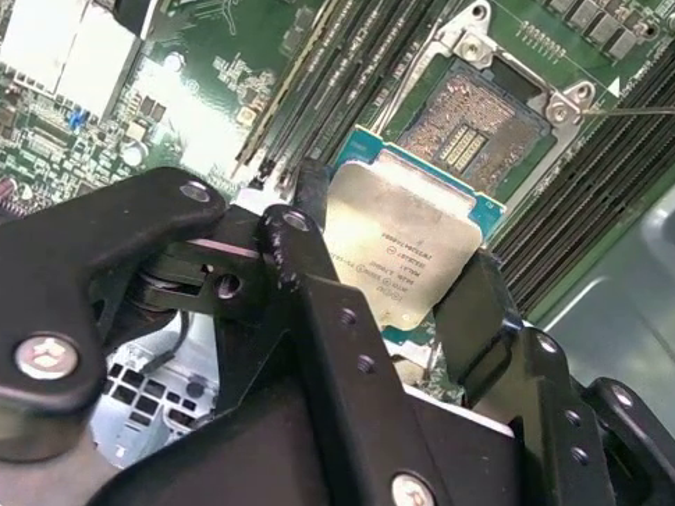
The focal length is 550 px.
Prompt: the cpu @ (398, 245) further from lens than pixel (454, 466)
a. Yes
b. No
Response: a

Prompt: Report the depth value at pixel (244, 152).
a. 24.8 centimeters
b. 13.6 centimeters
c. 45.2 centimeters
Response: a

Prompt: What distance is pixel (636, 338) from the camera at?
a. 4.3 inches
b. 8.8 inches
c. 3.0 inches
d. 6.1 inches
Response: b

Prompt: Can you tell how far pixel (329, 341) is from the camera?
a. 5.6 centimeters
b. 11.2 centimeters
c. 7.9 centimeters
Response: c

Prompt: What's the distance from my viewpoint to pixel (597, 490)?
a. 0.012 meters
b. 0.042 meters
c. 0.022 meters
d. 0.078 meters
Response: d

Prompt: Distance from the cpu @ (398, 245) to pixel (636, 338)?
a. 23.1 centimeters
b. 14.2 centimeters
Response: b

